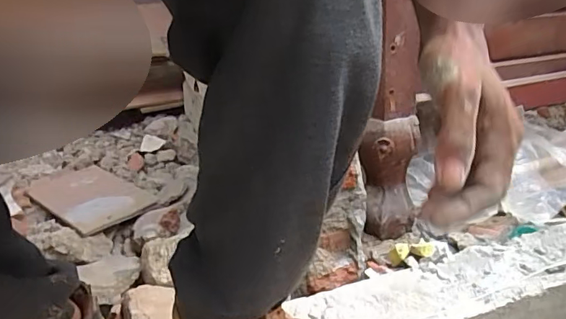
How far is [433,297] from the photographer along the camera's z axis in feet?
2.212

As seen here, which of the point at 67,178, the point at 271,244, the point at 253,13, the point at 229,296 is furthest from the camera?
the point at 67,178

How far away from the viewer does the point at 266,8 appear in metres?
0.296

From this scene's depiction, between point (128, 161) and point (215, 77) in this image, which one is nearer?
point (215, 77)

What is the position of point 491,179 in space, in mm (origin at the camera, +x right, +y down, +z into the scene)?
(137, 13, 321)

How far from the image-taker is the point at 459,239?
41.33 inches

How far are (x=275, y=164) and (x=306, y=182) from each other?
0.086 feet

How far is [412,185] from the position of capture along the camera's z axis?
3.911 feet

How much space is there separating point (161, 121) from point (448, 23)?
1.041m

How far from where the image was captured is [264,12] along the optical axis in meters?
0.298

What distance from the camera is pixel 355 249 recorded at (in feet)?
3.038

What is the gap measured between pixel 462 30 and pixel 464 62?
3.0 cm

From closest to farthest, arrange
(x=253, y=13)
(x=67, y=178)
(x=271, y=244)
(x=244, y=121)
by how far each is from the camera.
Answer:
(x=253, y=13), (x=244, y=121), (x=271, y=244), (x=67, y=178)

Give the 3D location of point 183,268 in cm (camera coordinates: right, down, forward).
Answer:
(-10.5, 11.5, 51.8)

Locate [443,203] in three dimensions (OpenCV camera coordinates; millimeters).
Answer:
(109, 30, 332)

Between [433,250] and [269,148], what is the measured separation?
2.611 ft

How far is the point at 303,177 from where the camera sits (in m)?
0.345

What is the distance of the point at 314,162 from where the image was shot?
0.337 metres

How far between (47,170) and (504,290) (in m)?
0.968

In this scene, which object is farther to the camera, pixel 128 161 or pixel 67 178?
pixel 128 161

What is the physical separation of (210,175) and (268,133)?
0.283 feet

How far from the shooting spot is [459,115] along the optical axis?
301mm

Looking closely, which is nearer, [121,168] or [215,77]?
[215,77]
